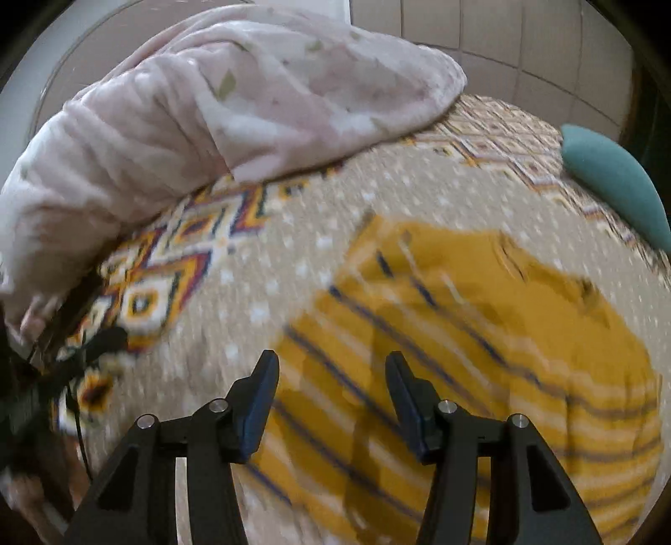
Query: Which has the larger distance to the camera, the spot at pixel (364, 94) or the spot at pixel (141, 280)?
Result: spot at pixel (364, 94)
Query: Which has the larger distance to the camera, the spot at pixel (204, 395) or the spot at pixel (167, 460)?
Result: spot at pixel (204, 395)
Query: What's the z-distance of the spot at pixel (359, 364) from the camera, in cm? Digits only.
Result: 15.4
Query: Depth of the spot at pixel (539, 347) from the viewer, in cm? Digits only.
Result: 14.1
Query: Measure the spot at pixel (204, 395) to the spot at pixel (359, 364), straight line. Answer in cm. Digits only.
Result: 11.7
Query: What distance is there between the spot at pixel (539, 347) and the spot at pixel (364, 94), in cm? Digits only.
Result: 40.9
Query: Give me the range from the camera to the spot at pixel (544, 327). Answer in cm. Digits only.
Result: 15.0
